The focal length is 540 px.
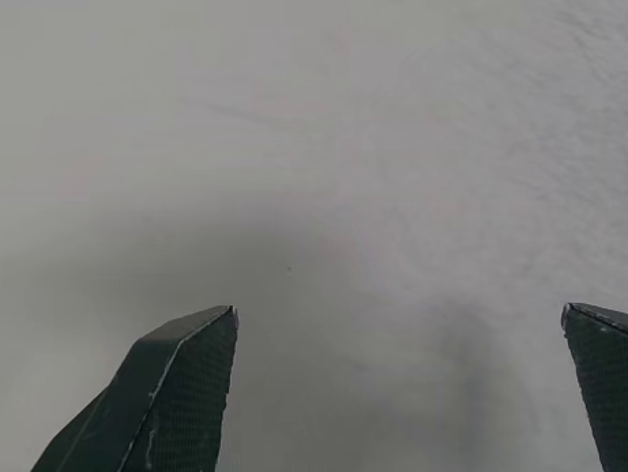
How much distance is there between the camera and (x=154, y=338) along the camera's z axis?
0.256 feet

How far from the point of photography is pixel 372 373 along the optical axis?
0.476 ft

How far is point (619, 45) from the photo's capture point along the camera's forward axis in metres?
0.208

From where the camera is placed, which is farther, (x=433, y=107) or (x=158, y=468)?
(x=433, y=107)

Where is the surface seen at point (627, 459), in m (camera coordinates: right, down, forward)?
(0.047, 0.034, 0.076)

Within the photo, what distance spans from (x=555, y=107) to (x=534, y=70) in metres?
0.019

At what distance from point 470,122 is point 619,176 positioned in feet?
0.177

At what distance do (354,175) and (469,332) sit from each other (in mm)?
65

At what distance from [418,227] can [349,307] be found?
1.39 inches

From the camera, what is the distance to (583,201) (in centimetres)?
17.2

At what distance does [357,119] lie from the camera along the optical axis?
19.5cm

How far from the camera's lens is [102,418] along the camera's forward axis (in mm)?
64

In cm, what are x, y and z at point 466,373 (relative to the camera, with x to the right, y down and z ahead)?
(4.2, 3.8, 14.4)

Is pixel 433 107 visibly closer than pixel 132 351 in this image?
No

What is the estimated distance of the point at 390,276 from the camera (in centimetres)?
16.2

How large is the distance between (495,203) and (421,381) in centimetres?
6.5

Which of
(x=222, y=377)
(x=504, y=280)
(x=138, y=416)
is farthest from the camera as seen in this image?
(x=504, y=280)

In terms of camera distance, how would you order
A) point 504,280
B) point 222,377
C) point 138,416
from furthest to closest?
point 504,280 → point 222,377 → point 138,416

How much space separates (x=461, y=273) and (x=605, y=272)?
45mm

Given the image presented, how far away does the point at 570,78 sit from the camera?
20.1 centimetres

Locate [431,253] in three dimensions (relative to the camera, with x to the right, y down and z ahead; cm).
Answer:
(3.6, 0.5, 16.5)

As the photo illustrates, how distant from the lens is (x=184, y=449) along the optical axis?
7.3cm

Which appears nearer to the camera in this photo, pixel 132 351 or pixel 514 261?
pixel 132 351
